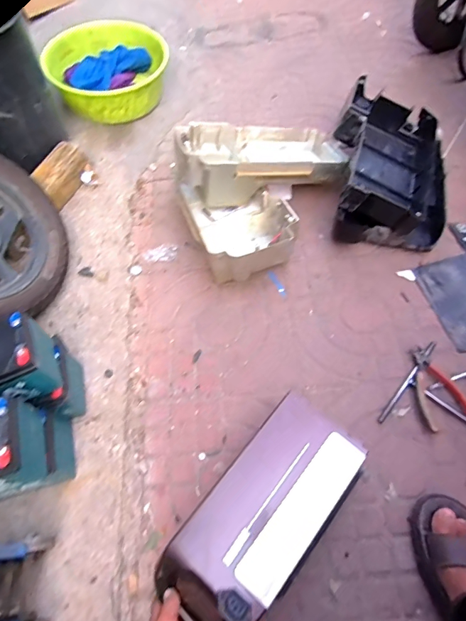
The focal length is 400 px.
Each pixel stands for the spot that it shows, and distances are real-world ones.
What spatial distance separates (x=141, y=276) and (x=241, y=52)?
3.046ft

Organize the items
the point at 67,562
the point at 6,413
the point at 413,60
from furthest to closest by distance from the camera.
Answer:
the point at 413,60, the point at 67,562, the point at 6,413

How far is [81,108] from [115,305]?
600 millimetres

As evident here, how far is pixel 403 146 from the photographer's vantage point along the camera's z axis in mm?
992

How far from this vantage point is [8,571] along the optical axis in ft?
1.831

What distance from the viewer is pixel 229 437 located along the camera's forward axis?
28.27 inches

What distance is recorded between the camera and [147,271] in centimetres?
90.6

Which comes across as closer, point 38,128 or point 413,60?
point 38,128

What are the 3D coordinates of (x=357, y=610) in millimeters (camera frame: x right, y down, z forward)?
(182, 438, 587)

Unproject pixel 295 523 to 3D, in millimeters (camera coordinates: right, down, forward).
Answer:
(88, 300, 567)

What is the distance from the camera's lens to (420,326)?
798mm

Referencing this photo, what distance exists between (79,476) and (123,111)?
915mm

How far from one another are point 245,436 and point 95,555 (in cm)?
29.4

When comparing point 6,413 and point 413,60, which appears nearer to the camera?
point 6,413

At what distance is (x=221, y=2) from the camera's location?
1.449m

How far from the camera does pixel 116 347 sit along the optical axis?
0.786 metres

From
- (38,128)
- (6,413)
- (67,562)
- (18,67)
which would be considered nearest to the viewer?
(6,413)

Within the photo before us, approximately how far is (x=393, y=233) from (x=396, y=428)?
40.3cm

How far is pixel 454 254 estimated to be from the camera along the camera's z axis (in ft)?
2.946

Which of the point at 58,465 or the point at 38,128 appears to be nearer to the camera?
the point at 58,465

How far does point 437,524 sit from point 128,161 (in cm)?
103.1

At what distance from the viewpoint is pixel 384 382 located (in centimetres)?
74.3

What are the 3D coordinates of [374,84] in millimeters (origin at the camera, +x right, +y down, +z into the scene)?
(429, -686, 1224)
